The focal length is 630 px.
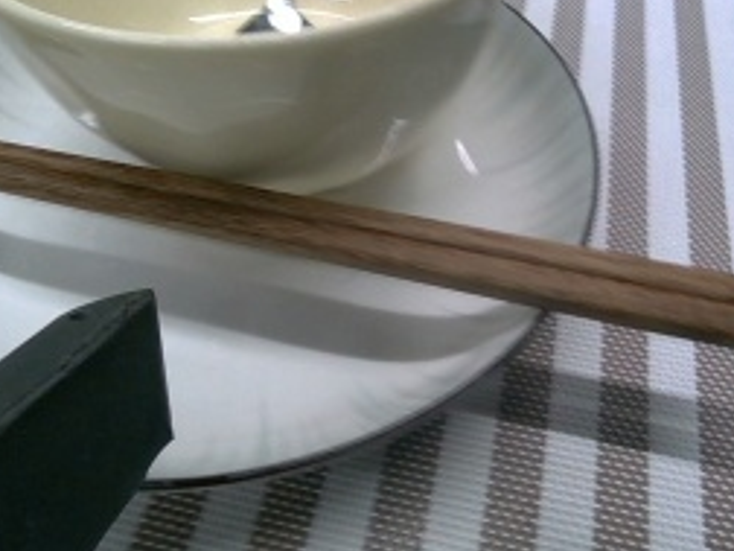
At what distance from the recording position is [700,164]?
184mm

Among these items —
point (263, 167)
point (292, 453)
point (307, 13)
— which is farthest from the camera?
point (307, 13)

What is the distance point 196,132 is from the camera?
12.1 centimetres

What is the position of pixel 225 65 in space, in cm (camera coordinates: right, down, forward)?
(-2.3, -3.4, 10.5)

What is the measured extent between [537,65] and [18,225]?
0.463 feet

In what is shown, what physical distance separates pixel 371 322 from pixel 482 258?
0.119ft

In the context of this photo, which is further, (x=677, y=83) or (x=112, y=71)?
(x=677, y=83)

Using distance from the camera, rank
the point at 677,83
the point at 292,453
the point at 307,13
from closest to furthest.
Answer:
the point at 292,453
the point at 307,13
the point at 677,83

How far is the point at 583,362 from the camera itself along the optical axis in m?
0.146

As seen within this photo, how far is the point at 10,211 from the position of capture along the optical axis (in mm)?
166

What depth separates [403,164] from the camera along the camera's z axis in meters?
0.175

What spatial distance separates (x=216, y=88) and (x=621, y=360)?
0.107 m

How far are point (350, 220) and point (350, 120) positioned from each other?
0.019 metres

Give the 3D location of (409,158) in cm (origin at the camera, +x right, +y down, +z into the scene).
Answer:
(1.2, -3.3, 17.7)

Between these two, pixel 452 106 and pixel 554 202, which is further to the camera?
pixel 452 106

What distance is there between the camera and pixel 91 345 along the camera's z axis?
7.3 cm

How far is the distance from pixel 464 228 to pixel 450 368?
2.8 cm

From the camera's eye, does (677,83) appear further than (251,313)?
Yes

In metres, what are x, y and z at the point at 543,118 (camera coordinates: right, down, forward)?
(0.047, -0.042, 0.166)

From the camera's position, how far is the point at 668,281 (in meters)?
0.114

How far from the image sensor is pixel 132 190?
0.444 ft

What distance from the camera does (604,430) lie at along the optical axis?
5.37 inches

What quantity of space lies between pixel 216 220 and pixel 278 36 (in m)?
0.043
